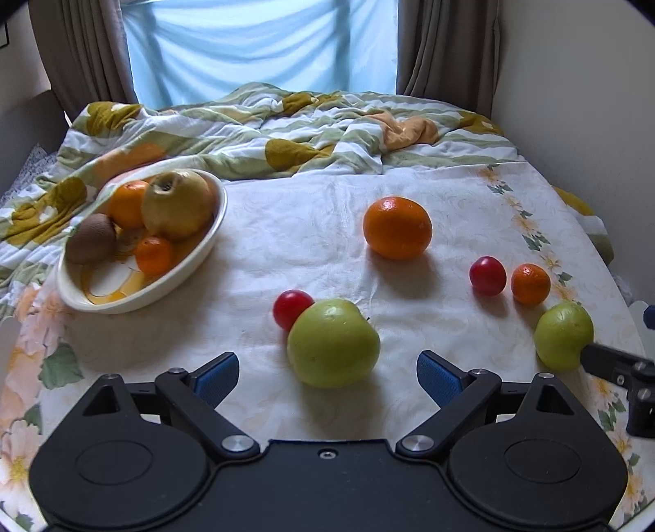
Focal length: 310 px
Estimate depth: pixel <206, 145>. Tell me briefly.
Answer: The distance from the camera to pixel <206, 145> is 753 millimetres.
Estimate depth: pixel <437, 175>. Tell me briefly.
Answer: The distance from the camera to pixel <437, 175> is 356 millimetres.
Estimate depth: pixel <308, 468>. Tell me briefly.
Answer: The distance from the camera to pixel <308, 468> is 54 millimetres.
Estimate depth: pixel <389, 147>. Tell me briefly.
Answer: The distance from the camera to pixel <389, 147> is 735 millimetres.
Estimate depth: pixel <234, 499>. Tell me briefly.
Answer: The distance from the camera to pixel <234, 499> is 44 millimetres.
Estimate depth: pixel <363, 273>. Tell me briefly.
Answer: The distance from the camera to pixel <363, 273> is 243 millimetres.
